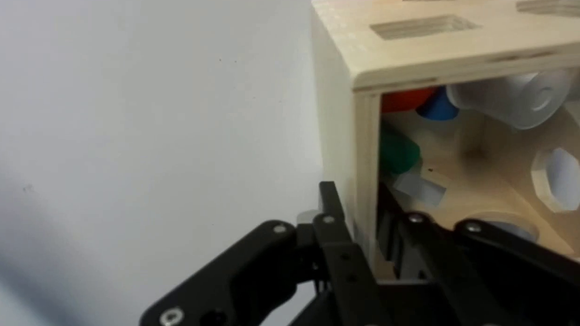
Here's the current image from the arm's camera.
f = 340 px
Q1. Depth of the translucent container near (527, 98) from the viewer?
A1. 18.8 centimetres

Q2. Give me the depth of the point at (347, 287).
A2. 8.6 centimetres

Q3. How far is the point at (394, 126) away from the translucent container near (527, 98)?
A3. 9.5 centimetres

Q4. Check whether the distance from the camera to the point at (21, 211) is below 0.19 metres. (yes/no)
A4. No

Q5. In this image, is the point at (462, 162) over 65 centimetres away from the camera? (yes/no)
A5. No

